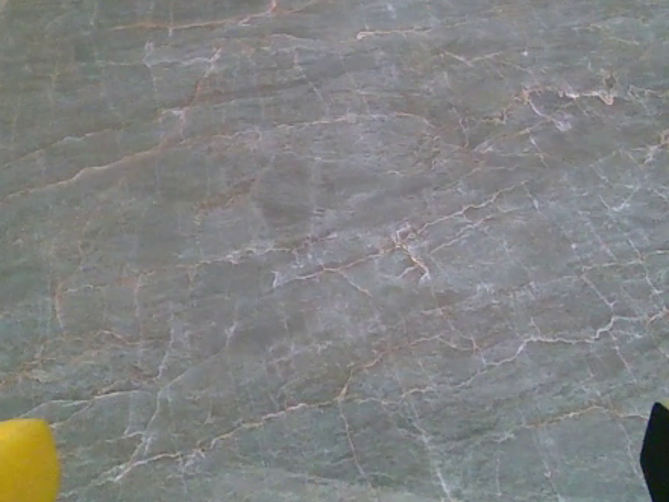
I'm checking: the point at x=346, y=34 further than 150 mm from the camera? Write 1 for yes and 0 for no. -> 1
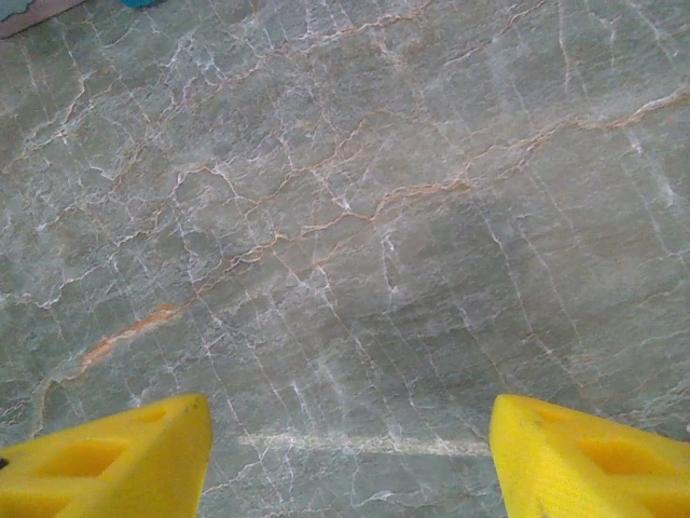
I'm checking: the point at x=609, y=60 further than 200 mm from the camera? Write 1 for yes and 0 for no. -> 0
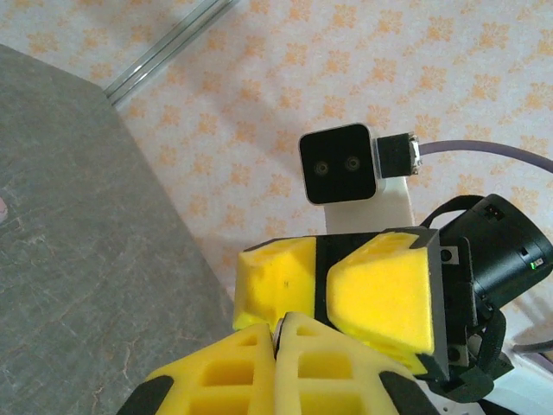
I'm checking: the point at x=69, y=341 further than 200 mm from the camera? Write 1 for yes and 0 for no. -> 1
